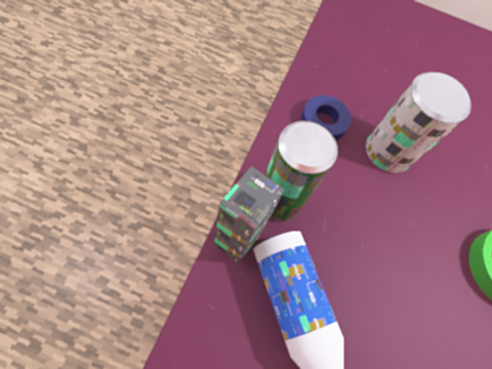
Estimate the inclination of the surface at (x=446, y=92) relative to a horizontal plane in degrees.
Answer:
0 deg
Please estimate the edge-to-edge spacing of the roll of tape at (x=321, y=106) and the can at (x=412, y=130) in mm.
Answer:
31 millimeters
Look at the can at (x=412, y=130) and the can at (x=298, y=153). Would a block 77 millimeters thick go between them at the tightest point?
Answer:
Yes
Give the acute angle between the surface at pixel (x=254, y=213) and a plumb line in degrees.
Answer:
90 deg
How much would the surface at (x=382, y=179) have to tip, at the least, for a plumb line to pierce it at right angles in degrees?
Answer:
0 deg
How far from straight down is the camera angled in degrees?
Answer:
26 deg
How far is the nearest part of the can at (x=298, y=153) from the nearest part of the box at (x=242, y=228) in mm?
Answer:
18 millimeters
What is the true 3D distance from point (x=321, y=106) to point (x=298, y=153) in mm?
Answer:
199 millimeters
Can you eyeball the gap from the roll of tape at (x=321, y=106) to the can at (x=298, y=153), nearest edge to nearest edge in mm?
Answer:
79 millimeters
